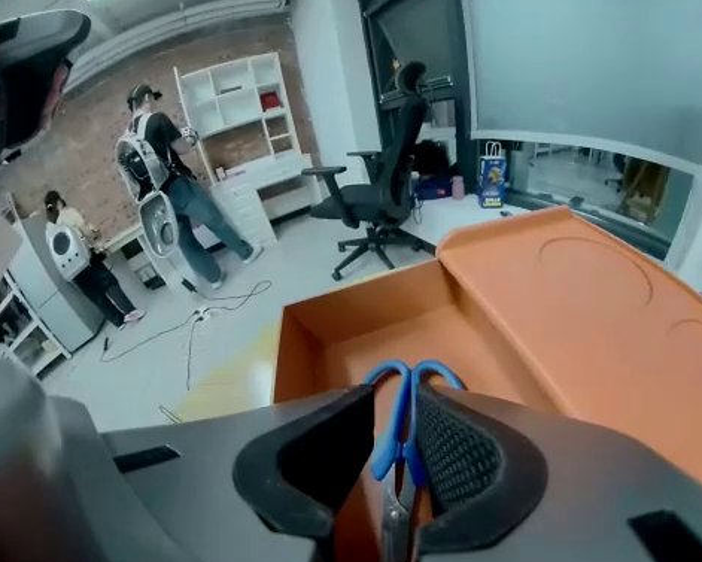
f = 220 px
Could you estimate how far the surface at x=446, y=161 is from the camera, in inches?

I'd say 58.8in.

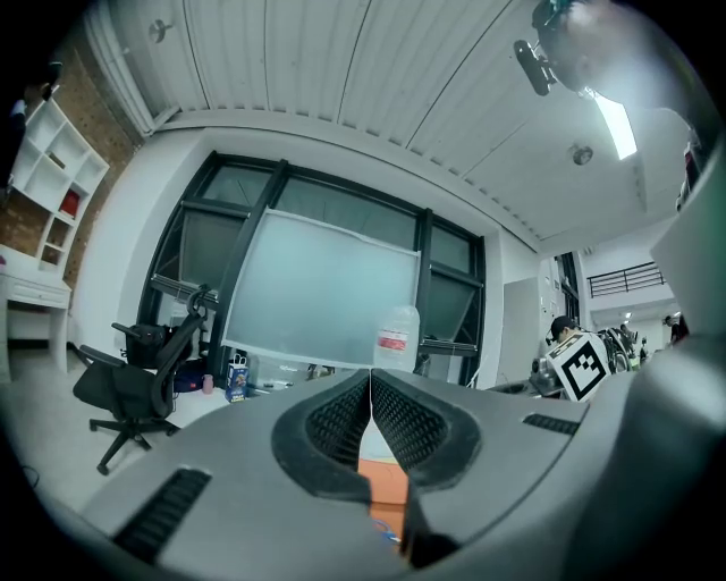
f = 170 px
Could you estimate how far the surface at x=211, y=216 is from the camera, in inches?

I'd say 48.4in.

